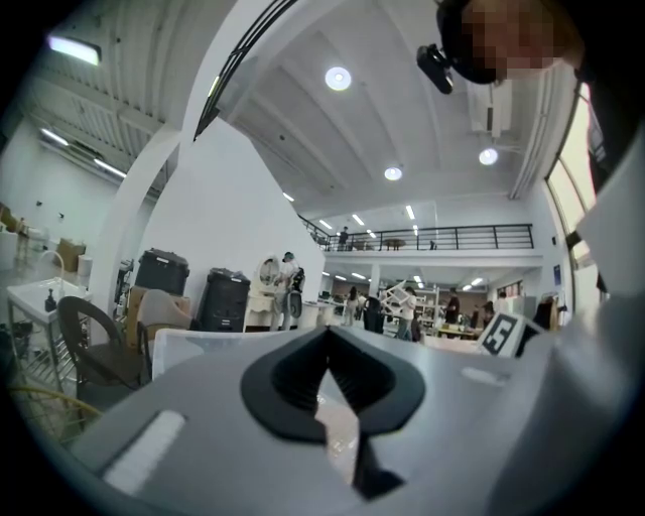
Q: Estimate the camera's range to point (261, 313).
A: 259.0 cm.
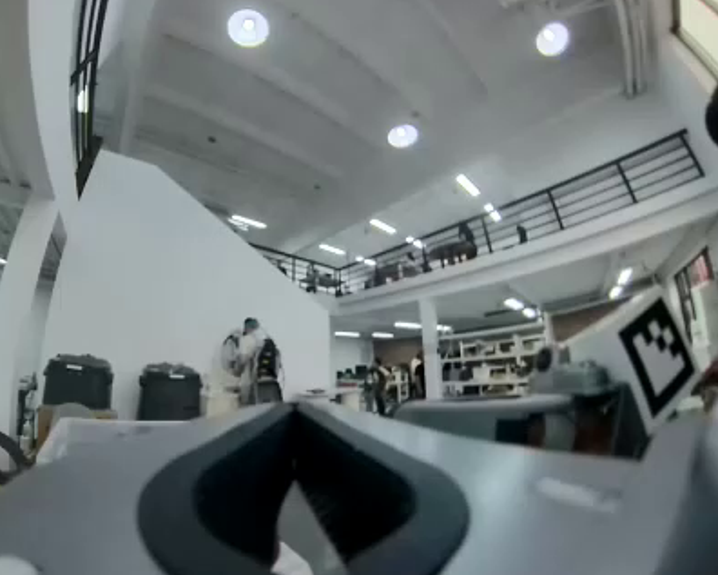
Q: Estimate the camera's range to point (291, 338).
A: 408.6 cm.
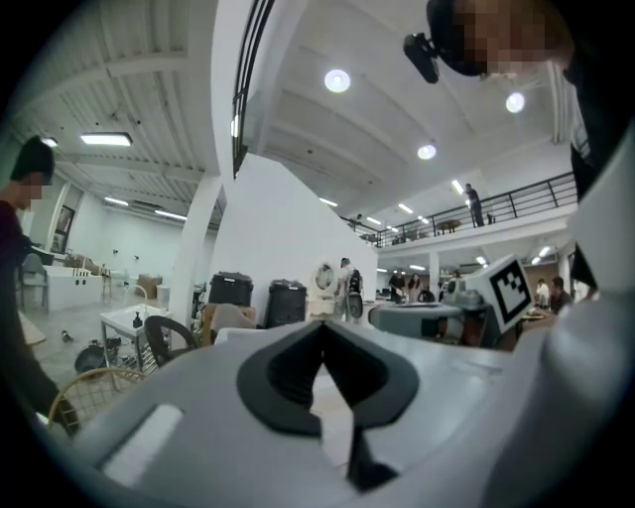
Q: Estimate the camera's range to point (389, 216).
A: 919.3 cm.
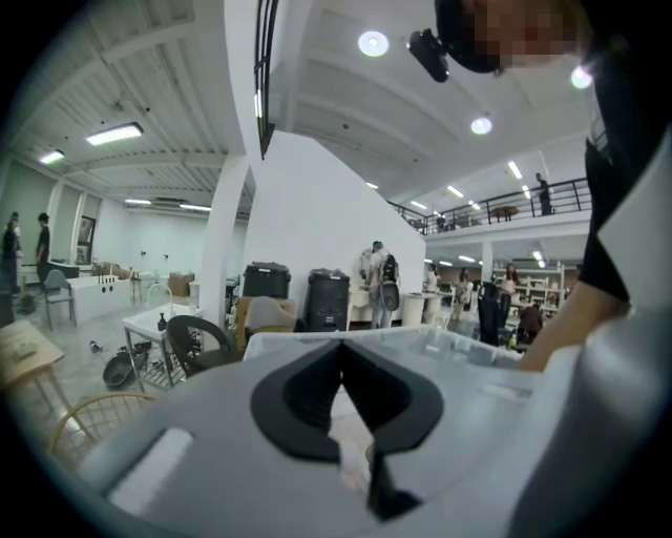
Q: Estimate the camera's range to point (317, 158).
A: 277.2 cm.
